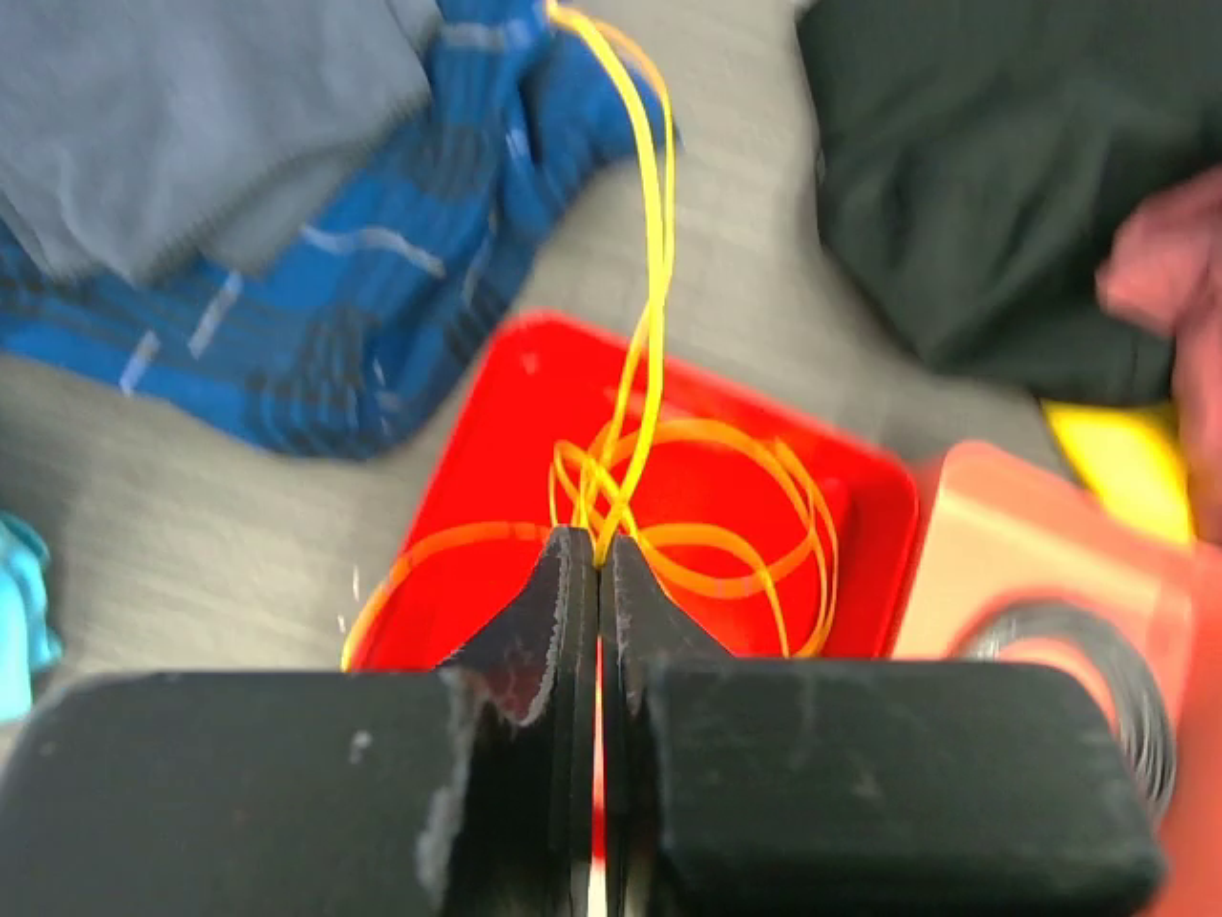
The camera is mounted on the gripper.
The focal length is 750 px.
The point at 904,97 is 50 millimeters above the tabletop.
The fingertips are 186 millimeters off the tabletop.
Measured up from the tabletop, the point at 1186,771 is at 16 millimeters.
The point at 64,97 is 60 millimeters above the tabletop.
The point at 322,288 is 40 millimeters above the tabletop.
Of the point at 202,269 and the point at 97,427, the point at 202,269 is higher.
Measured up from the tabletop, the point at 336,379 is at 47 millimeters.
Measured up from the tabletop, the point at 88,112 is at 59 millimeters.
